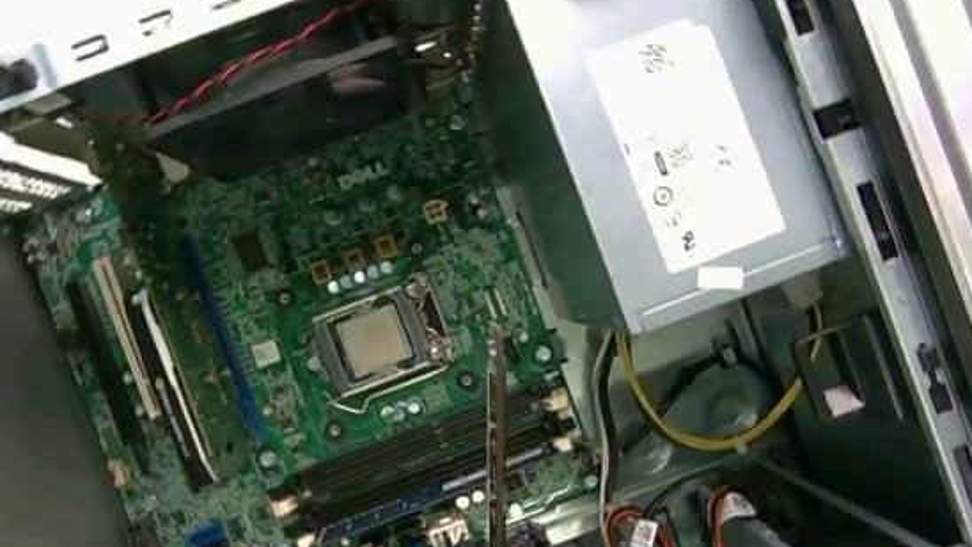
- What's the camera depth reading for the CPU socket at (385, 340)?
(A) 25.6 cm
(B) 76.5 cm
(C) 36.8 cm
(D) 53.1 cm
- (C)
- Does the width of the CPU socket at (385, 340) exceed 10 cm?
(A) Yes
(B) No
- (B)
